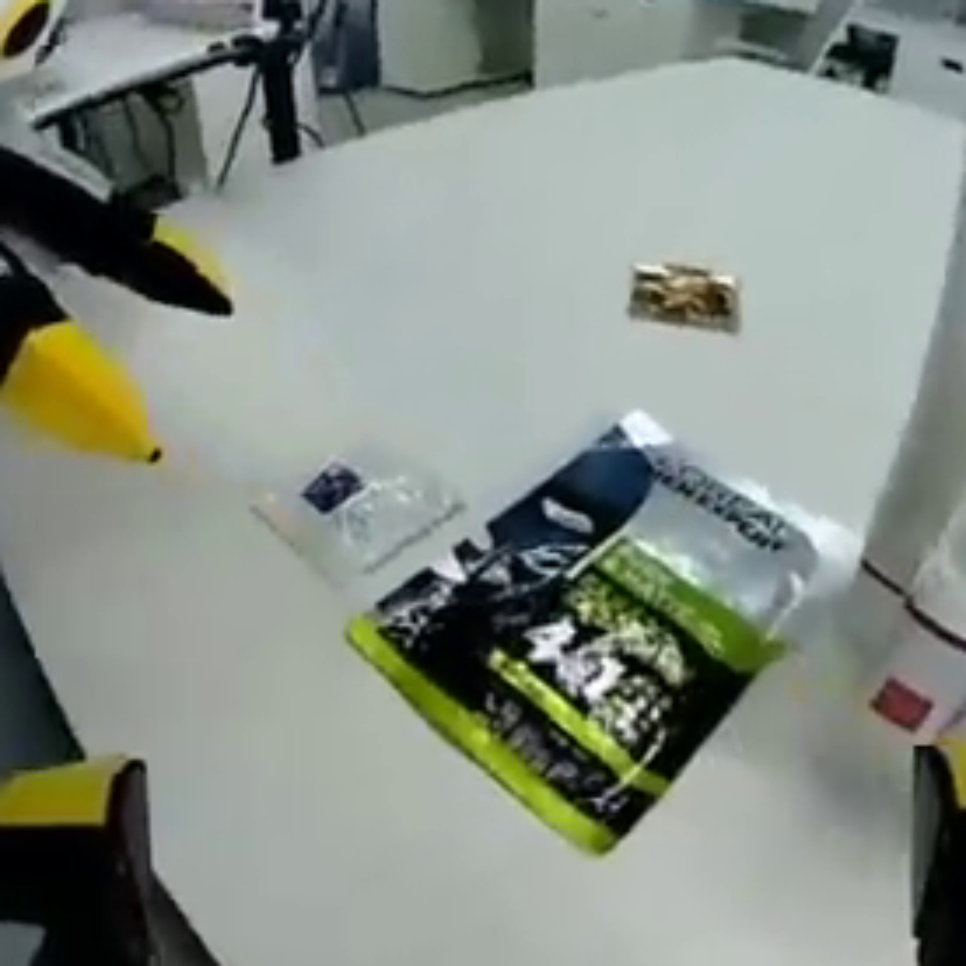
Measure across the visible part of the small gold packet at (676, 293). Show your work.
True span ≈ 6.3 cm
Opposite edges: (633, 288), (737, 301)
Span in pixels = √((737 - 633)² + (301 - 288)²) = 105 px
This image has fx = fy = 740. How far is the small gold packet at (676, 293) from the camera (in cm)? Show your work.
Depth = focal length · true span / span in pixels = 740 · 6.3 / 105 = 44.4 cm
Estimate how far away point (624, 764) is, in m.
0.202
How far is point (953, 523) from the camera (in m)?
0.143
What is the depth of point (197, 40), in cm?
55.7
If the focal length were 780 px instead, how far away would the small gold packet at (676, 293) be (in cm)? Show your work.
Depth = focal length · true span / span in pixels = 780 · 6.3 / 105 = 46.8 cm
